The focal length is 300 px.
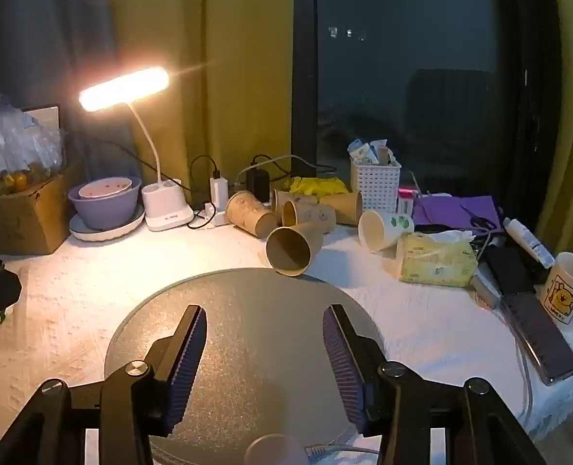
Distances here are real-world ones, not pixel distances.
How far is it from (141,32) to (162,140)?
0.771ft

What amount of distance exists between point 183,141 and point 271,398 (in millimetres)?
512

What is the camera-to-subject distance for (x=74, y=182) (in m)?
0.543

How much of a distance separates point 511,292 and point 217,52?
25.99 inches

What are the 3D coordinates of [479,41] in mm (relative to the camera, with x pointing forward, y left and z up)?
(745, -715, 685)

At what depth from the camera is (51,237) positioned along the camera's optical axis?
452 millimetres

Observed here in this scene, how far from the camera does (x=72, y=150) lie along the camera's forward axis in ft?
1.821

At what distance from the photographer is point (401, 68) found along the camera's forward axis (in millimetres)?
705

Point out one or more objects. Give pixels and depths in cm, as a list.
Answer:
- lit desk lamp [124, 94]: 39.5 cm
- white cup [380, 230]: 47.4 cm
- mat [248, 352]: 30.2 cm

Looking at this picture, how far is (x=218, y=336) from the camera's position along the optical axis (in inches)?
12.72

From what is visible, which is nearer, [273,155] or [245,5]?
[245,5]

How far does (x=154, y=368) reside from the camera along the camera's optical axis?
3.00 inches

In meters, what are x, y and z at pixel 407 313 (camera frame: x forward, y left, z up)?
(0.358, -0.158, -0.104)

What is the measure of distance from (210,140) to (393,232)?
41.0cm

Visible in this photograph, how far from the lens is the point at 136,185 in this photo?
22.42 inches

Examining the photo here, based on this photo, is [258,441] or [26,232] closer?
[258,441]

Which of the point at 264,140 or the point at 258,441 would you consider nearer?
the point at 258,441

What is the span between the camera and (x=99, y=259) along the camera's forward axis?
1.487 ft
